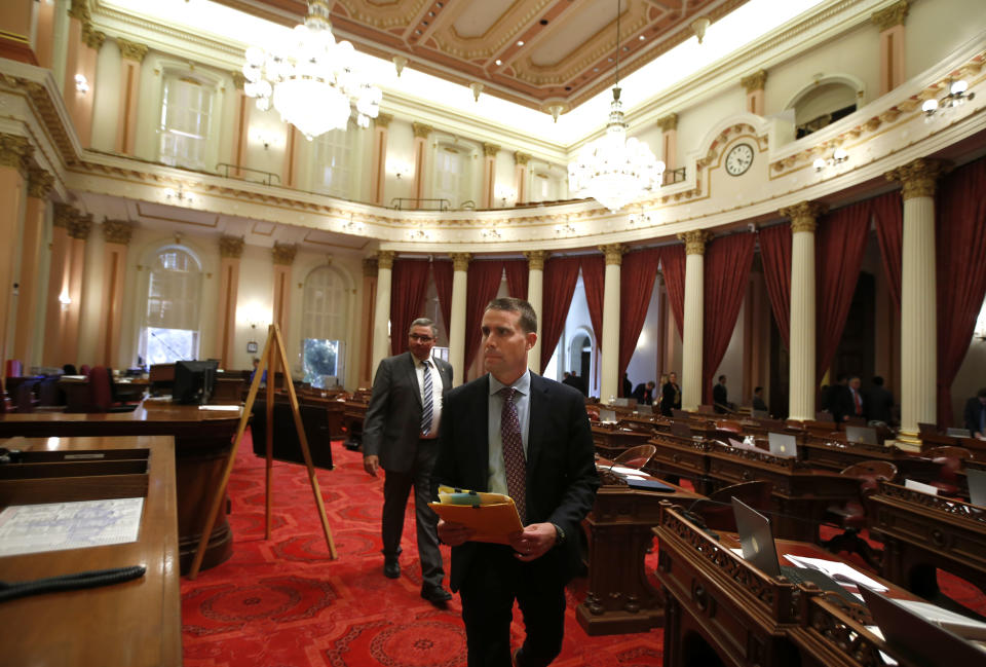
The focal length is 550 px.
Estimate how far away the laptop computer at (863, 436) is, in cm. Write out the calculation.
Edge pixels: (845, 434), (877, 436)
Real span ≈ 32.2 cm
Span in pixels = sqrt((877 - 845)^2 + (436 - 434)^2) = 32 px
Depth = focal length * real span / span in pixels = 550 * 32.2 / 32 = 553.4 cm
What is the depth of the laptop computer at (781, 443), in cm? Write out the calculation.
Edge pixels: (768, 445), (797, 445)
Real span ≈ 21.9 cm
Span in pixels = 797 - 768 = 29 px
Depth = focal length * real span / span in pixels = 550 * 21.9 / 29 = 415.3 cm
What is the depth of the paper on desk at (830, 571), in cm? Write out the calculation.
Edge pixels: (786, 554), (884, 593)
Real span ≈ 35.2 cm
Span in pixels = sqrt((884 - 786)^2 + (593 - 554)^2) = 105 px
Depth = focal length * real span / span in pixels = 550 * 35.2 / 105 = 184.4 cm
